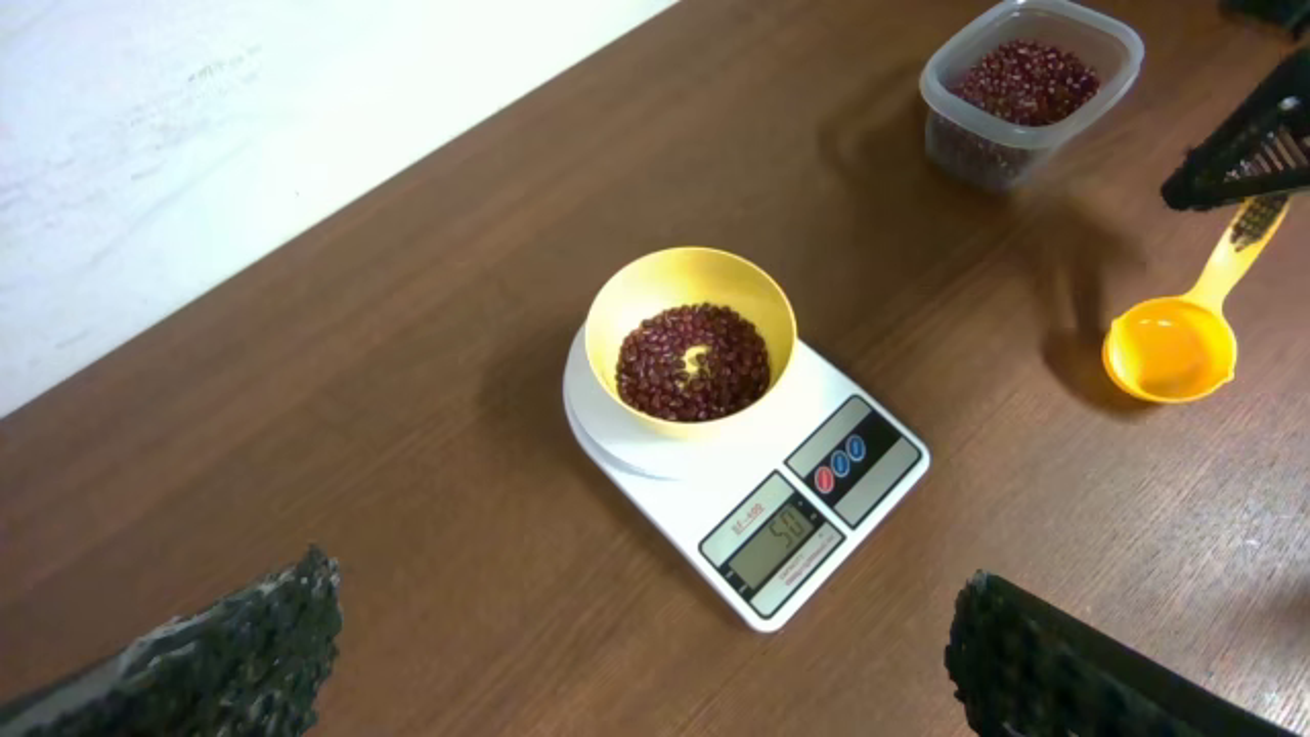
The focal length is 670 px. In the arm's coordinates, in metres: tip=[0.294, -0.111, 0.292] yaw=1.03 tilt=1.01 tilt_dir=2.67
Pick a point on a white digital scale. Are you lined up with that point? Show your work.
White digital scale: at (766, 500)
Where the gripper would land if it went straight down: (712, 728)
Offset right in the picture ≈ 0.036 m
Offset up in the picture ≈ 0.119 m
Picture right, in the arm's axes = (cos(yaw), sin(yaw)) = (cos(1.03), sin(1.03)) = (0.515, 0.857)
Picture up, in the arm's axes = (-sin(yaw), cos(yaw)) = (-0.857, 0.515)
Move = offset right × picture right + offset up × picture up = 0.036 × (0.515, 0.857) + 0.119 × (-0.857, 0.515) = (-0.083, 0.092) m
Goal = tip + move = (0.294, -0.111) + (-0.083, 0.092) = (0.211, -0.019) m
Distance to move = √((-0.083)² + 0.092²) = 0.124 m
Lined up (within 0.02 m)? 0.124 ≥ 0.02, so no
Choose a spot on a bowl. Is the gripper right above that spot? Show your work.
Bowl: at (688, 275)
Where the gripper would land if it went straight down: (712, 728)
Offset right in the picture ≈ -0.005 m
Offset up in the picture ≈ 0.247 m
Picture right, in the arm's axes = (cos(yaw), sin(yaw)) = (cos(1.03), sin(1.03)) = (0.515, 0.857)
Picture up, in the arm's axes = (-sin(yaw), cos(yaw)) = (-0.857, 0.515)
Move = offset right × picture right + offset up × picture up = -0.005 × (0.515, 0.857) + 0.247 × (-0.857, 0.515) = (-0.214, 0.123) m
Goal = tip + move = (0.294, -0.111) + (-0.214, 0.123) = (0.080, 0.012) m
Distance to move = √((-0.214)² + 0.123²) = 0.247 m
Lined up (within 0.02 m)? 0.247 ≥ 0.02, so no
